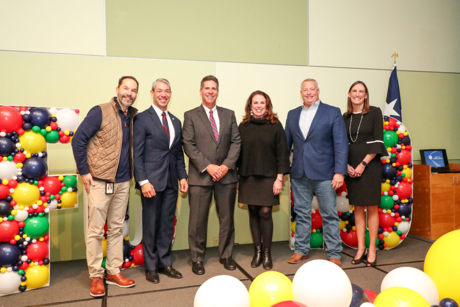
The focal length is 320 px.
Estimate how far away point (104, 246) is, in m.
3.06
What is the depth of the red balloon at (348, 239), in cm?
368.8
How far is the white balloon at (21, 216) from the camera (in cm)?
258.8
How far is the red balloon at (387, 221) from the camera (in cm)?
366.4
